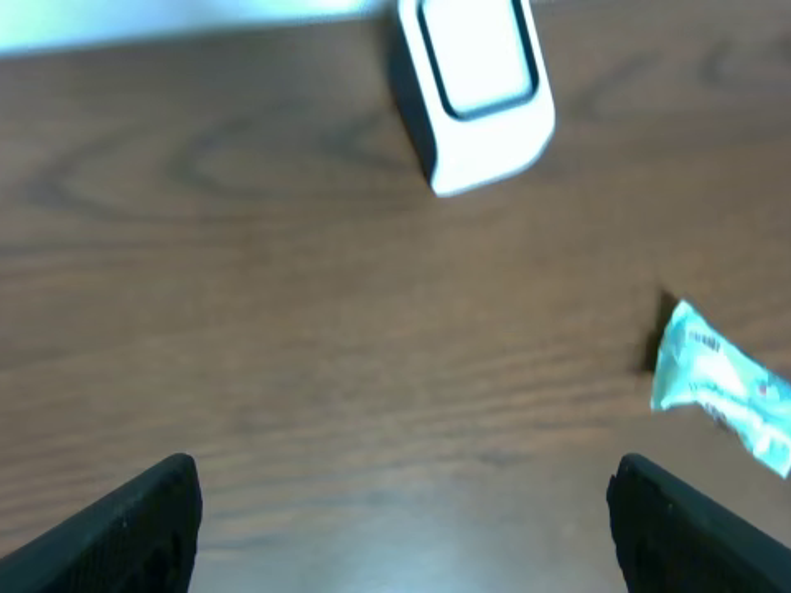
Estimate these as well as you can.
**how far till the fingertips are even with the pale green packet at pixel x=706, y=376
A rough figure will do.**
23 centimeters

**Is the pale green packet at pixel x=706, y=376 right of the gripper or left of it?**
right

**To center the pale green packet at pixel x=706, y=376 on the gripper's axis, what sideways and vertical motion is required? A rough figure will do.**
21 centimeters to the right, then 13 centimeters down

